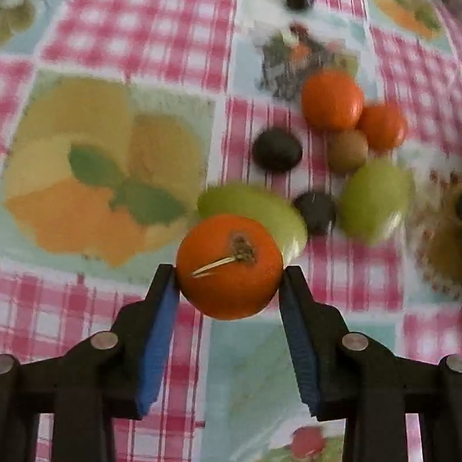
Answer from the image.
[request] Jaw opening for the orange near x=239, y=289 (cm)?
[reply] 3 cm
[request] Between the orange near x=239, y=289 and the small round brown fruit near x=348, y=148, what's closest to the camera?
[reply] the orange
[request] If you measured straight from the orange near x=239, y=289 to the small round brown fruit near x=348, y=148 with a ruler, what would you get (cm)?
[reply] 12 cm
